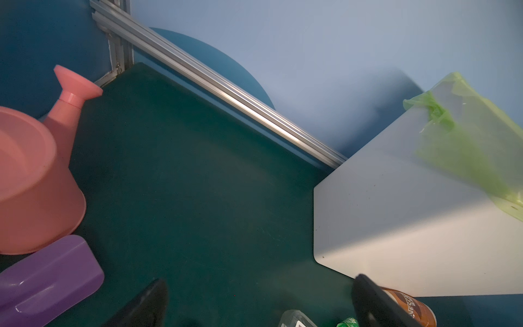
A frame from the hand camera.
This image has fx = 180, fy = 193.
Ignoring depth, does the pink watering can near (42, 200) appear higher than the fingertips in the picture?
Yes.
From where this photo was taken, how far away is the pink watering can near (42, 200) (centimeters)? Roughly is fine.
16 cm, roughly.
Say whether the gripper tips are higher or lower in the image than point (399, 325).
In the image, the gripper tips appear higher than point (399, 325).
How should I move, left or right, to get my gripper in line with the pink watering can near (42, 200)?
Left for the pink watering can near (42, 200).
